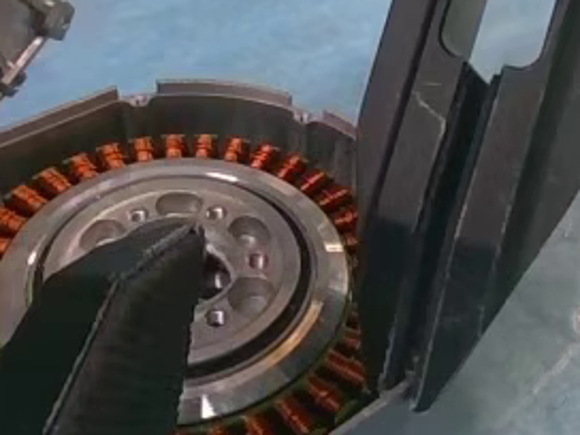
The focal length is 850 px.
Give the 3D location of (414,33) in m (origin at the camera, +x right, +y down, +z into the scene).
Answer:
(0.018, -0.027, 0.120)

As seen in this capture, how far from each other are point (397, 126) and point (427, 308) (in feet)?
0.088

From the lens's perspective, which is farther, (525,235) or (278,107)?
(278,107)

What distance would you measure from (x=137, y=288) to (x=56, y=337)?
0.45 inches

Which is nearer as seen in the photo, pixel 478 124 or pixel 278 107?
pixel 478 124

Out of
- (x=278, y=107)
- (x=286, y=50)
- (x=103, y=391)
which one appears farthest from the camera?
(x=286, y=50)

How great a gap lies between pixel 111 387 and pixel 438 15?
2.80 inches

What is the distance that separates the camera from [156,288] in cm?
8.9

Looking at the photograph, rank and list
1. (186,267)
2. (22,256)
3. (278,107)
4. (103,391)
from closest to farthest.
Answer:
1. (103,391)
2. (186,267)
3. (22,256)
4. (278,107)

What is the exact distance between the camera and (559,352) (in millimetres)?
178

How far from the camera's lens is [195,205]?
0.483ft

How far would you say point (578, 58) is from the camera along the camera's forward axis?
0.110m

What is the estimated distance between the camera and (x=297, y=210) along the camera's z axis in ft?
0.476

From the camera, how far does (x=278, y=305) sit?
0.134 m

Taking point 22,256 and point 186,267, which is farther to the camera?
point 22,256

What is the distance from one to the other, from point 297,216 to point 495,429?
6.1 cm

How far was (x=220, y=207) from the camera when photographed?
5.71 inches

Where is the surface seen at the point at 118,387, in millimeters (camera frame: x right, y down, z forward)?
(-15, 15, 77)

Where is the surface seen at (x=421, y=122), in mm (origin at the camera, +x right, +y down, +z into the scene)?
(19, -13, 117)

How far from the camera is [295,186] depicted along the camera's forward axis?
0.494 ft

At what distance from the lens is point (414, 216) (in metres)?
0.117

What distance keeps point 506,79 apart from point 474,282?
2.9cm

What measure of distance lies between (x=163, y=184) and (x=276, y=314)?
33 millimetres
